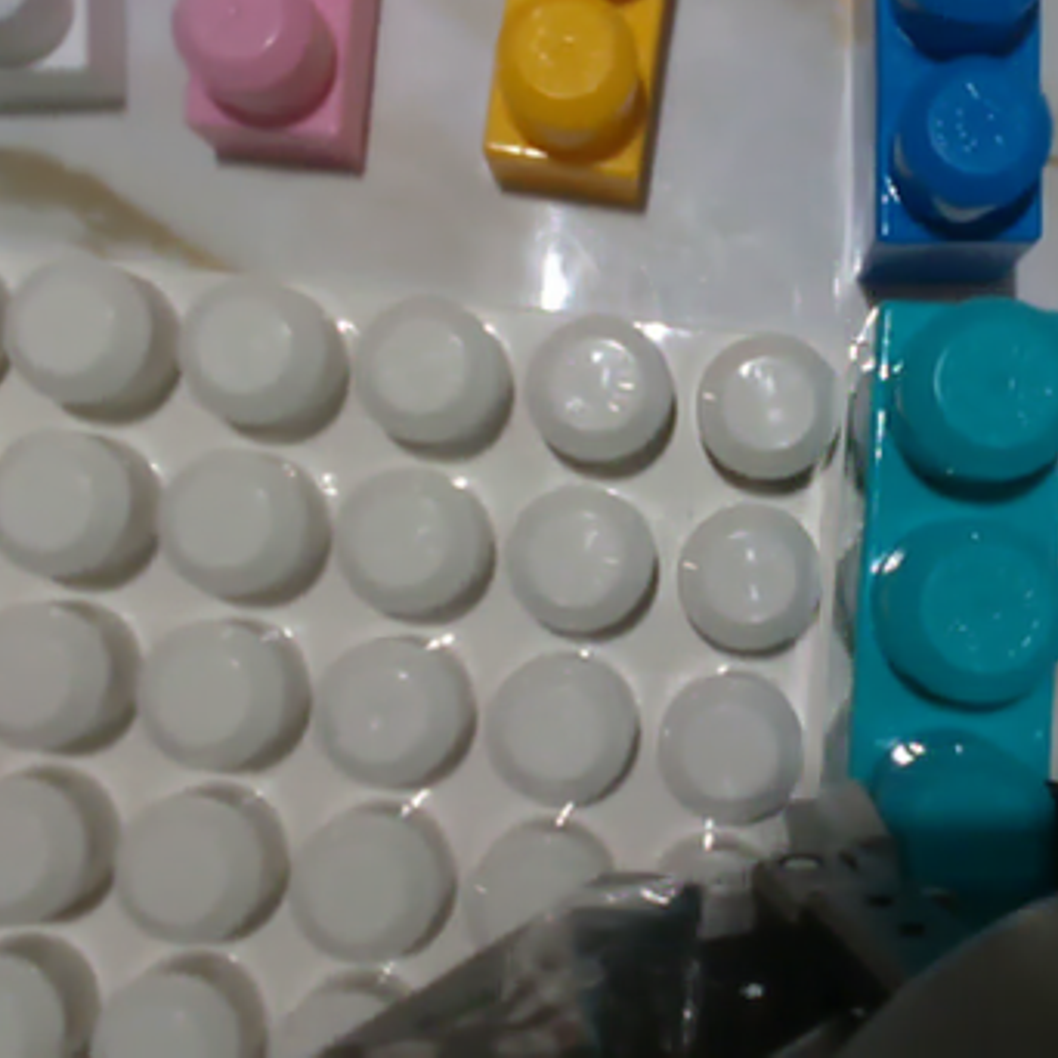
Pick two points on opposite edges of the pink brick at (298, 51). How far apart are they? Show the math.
True size ≈ 4.1 cm
Endpoints: (179, 41), (373, 58)
Apparent size = sqrt((373 - 179)^2 + (58 - 41)^2) = 195 px
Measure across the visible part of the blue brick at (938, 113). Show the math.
True size ≈ 3.3 cm
Endpoints: (877, 111), (1050, 118)
Apparent size = sqrt((1050 - 877)^2 + (118 - 111)^2) = 173 px
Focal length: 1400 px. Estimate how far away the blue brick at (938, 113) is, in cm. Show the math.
Depth = focal length * true size / apparent size = 1400 * 3.3 / 173 = 26.7 cm
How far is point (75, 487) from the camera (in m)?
0.258
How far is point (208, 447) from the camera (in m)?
0.270
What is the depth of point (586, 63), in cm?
26.2
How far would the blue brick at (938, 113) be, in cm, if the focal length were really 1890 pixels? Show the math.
Depth = focal length * true size / apparent size = 1890 * 3.3 / 173 = 36.1 cm
